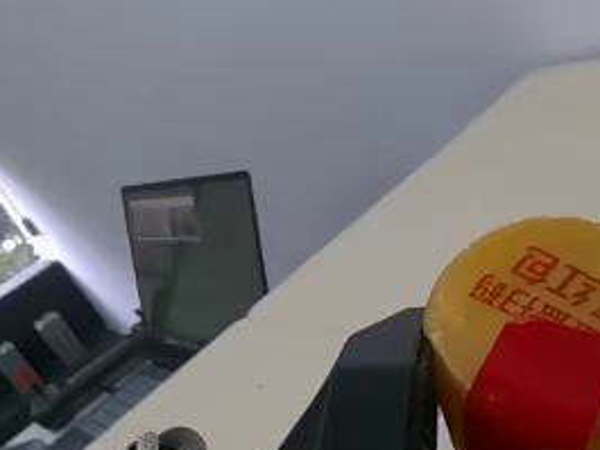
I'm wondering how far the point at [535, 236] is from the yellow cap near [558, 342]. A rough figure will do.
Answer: roughly 15 mm
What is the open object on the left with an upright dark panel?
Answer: It looks like an open laptop.
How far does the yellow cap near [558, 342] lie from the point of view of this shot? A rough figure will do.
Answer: roughly 81 mm
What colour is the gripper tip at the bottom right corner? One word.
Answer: Red
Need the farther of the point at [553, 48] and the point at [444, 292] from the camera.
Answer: the point at [553, 48]
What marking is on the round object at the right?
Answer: It has red printed characters on it.
